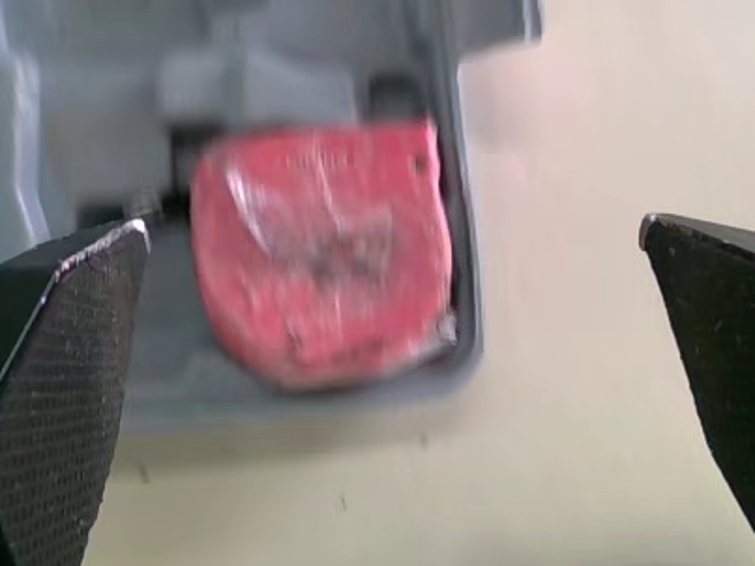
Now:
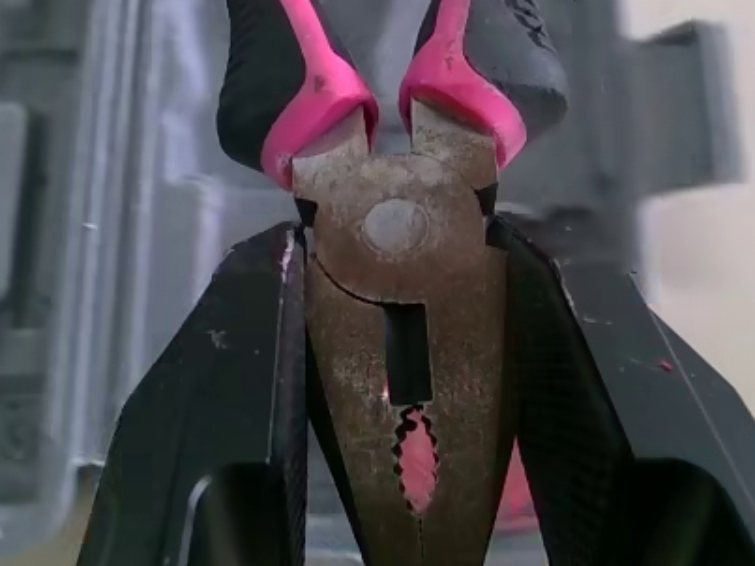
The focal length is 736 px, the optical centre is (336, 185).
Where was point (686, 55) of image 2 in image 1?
out of view
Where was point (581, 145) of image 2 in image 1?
[401, 13]
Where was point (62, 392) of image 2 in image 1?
out of view
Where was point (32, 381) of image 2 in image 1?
out of view
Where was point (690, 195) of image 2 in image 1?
[504, 62]
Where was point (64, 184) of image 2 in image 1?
out of view
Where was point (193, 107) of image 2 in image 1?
out of view
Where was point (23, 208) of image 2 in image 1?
out of view
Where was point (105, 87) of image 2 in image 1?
out of view
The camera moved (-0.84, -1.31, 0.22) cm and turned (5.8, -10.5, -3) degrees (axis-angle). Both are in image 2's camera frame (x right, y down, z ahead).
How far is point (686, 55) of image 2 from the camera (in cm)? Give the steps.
Same point in image 1: out of view, so can't triangulate
Depth by eye ~ 17.0 cm
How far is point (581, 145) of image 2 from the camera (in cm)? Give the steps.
Same point in image 1: (401, 13)
Lens distortion: small
Corrected for the turn = (401, 13) rotated by (-5.8, 10.5, 3) degrees = (546, 93)
Shift in y = 93 - 145 = -52 px
Pixels from centre = 93 - 185 = -92 px
Depth = (focal length * move down - pixels from centre * move ahead) / shift = (736 * (-1.31) - (-92) * 0.22) / (-52) = (-964.16 - (-20.24)) / (-52) = -943.92 / (-52) = 18.2 cm
